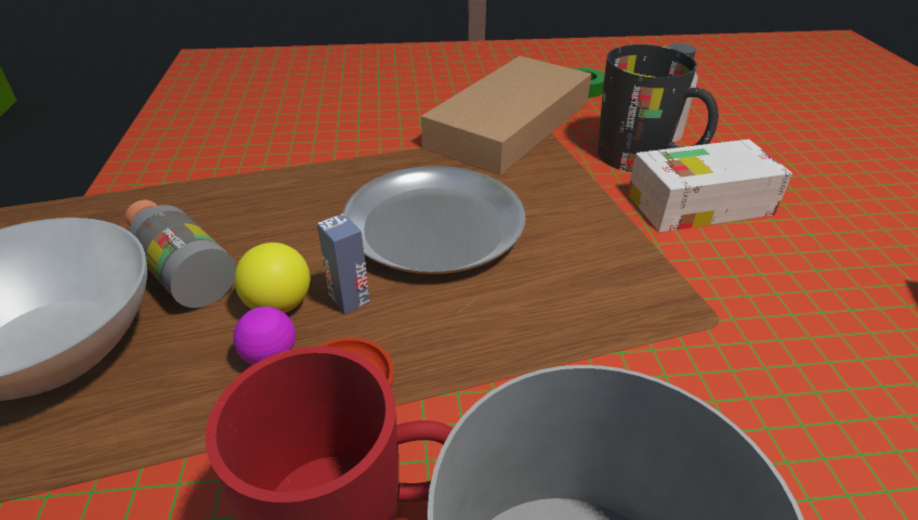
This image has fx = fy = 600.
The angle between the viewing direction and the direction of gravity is 51°.
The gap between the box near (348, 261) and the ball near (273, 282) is 1.2 centimetres.
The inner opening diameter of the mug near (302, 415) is 8.0 centimetres.
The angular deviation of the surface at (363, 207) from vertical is 56°.
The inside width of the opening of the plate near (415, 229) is 16.7 centimetres.
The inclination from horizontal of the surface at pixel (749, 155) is 0°.
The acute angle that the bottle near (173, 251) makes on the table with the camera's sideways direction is 46°.
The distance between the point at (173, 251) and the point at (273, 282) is 8.6 centimetres.
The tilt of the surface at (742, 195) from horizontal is 90°.
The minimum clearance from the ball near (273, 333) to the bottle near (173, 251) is 6.2 centimetres.
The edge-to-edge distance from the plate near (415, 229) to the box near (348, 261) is 2.0 centimetres.
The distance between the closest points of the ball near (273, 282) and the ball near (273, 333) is 0.6 centimetres.
